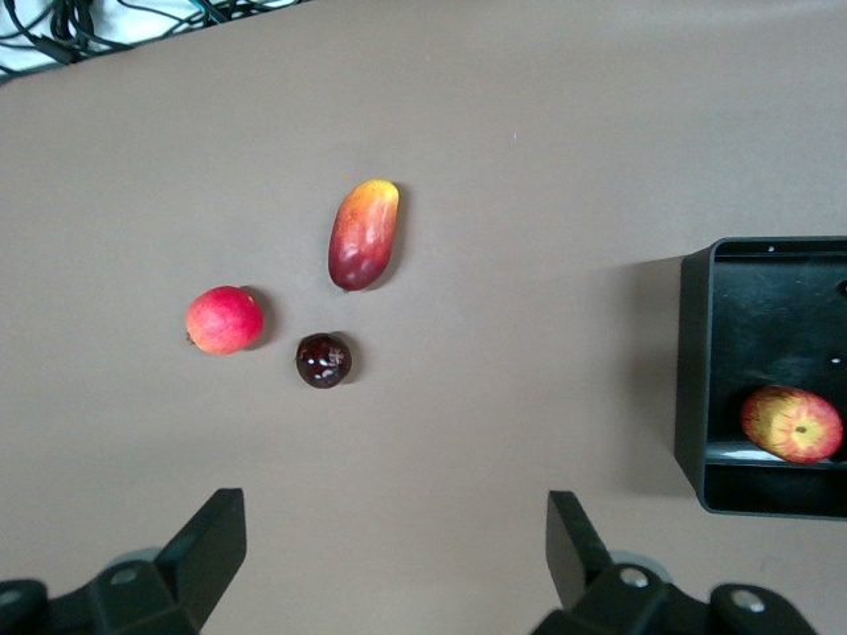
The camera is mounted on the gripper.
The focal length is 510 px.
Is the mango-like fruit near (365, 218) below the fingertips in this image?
No.

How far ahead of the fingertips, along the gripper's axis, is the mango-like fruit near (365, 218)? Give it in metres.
0.372 m.

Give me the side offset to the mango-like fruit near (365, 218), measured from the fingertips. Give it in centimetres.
5.3 cm to the left.

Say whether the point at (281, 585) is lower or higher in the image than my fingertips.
Lower.

